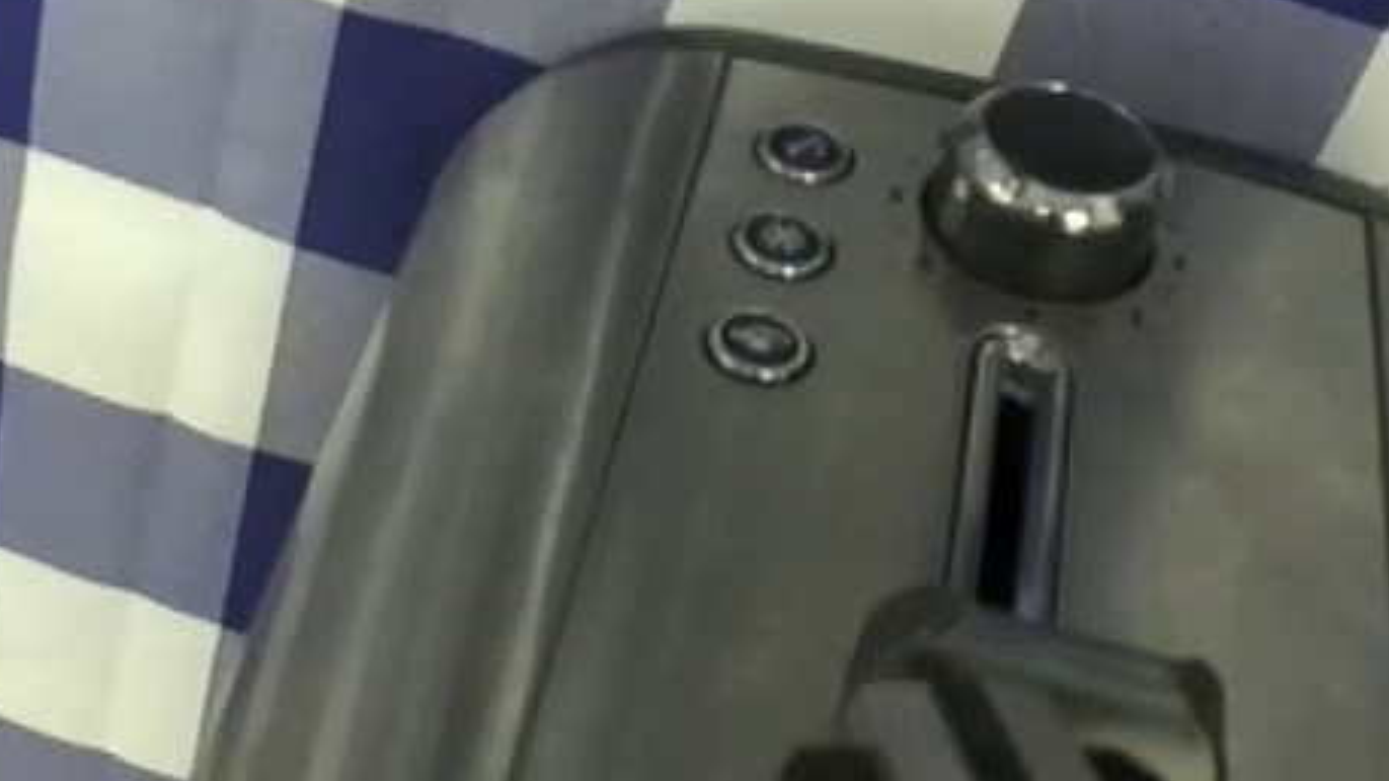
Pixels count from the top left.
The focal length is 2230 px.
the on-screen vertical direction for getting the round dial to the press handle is down
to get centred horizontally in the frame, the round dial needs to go left.
